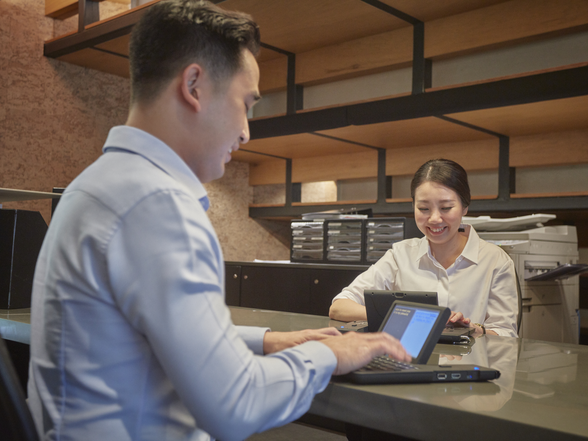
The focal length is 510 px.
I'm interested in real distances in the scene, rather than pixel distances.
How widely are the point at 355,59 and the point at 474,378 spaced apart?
10.3ft

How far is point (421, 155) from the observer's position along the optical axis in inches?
153

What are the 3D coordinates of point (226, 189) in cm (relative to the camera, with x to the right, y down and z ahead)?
(-63, -29, 484)

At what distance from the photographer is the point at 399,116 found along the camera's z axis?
3.12 m

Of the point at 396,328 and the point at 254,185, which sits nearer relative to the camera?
the point at 396,328

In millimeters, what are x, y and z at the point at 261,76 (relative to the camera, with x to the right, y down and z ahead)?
(-272, -1195, 4269)

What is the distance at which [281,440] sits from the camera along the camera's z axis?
2.59m

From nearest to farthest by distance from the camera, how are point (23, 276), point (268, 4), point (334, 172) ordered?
point (23, 276), point (268, 4), point (334, 172)

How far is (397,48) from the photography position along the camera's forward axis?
3473 millimetres

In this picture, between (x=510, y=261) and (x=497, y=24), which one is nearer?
(x=510, y=261)

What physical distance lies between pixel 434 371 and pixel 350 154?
3.67 m

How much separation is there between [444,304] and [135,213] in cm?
153

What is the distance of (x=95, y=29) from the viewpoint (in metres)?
3.39

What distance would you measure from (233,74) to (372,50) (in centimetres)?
305

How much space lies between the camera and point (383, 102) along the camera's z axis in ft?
10.4

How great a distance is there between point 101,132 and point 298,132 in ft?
5.36

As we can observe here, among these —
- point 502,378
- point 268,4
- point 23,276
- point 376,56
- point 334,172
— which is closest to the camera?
point 502,378

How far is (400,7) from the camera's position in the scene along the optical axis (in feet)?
9.93

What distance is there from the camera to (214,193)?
15.5ft

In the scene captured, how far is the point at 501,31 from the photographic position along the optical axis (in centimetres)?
303

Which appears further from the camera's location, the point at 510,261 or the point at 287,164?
the point at 287,164

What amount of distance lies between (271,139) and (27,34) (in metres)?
1.92

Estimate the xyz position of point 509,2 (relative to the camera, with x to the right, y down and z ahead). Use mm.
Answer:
(1262, -1276, 3003)
